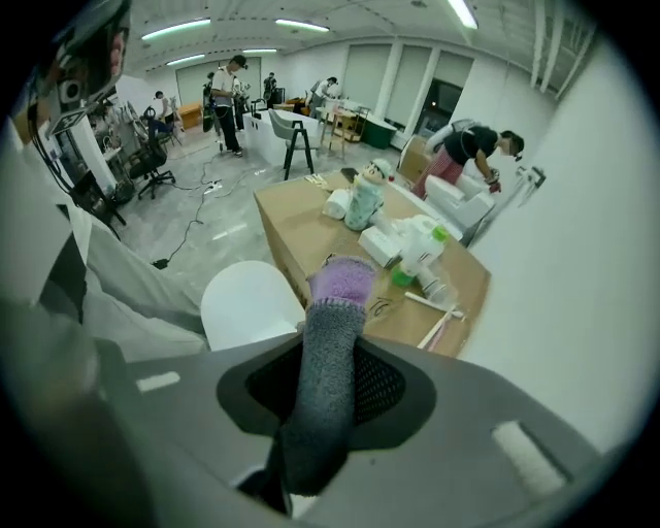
the cloth located at x=331, y=351 or the toilet lid located at x=248, y=300 in front: The cloth.
the surface at x=190, y=245 depth from viewpoint: 1096 mm.
the surface at x=432, y=152 depth from viewpoint: 1531 mm.
